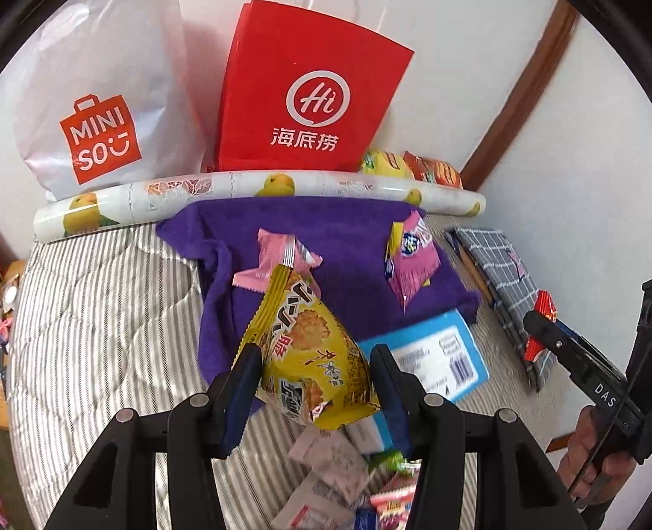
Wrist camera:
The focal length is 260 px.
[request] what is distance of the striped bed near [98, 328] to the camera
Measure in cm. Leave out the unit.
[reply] 17.7
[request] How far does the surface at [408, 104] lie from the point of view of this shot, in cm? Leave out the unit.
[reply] 46.2
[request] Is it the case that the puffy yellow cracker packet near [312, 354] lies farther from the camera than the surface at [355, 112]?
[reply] nope
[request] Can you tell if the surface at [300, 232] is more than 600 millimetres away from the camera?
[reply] nope
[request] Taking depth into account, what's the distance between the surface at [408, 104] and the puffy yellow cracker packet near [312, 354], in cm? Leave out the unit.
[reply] 55.3
